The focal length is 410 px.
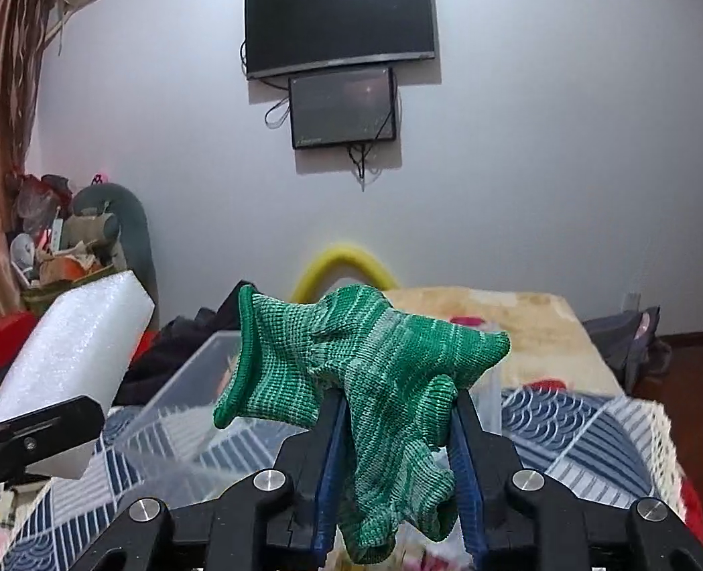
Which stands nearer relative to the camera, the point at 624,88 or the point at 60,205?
the point at 624,88

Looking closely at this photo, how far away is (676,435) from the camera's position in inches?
42.12

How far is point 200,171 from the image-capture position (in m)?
1.651

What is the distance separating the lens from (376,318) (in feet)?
0.408

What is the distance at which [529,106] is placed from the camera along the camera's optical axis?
1.387 m

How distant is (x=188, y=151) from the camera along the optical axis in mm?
1630

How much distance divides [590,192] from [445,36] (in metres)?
0.846

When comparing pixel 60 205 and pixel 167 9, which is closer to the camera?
pixel 167 9

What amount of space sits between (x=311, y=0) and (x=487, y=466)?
1.692 meters

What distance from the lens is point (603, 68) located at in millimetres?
1276

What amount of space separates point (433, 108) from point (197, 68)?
1.009m

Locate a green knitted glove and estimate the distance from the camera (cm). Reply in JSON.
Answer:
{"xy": [365, 374], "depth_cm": 11.1}

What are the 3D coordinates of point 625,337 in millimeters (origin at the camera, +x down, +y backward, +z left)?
(197, -1366, -1071)

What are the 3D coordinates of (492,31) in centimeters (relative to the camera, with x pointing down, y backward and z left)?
(-99.1, -131.6, -51.3)

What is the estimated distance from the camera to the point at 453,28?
133.9 cm

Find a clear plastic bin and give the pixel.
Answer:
[191,421]

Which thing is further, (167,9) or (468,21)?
(167,9)

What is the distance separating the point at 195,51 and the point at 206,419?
1701mm

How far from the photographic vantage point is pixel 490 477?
75 millimetres
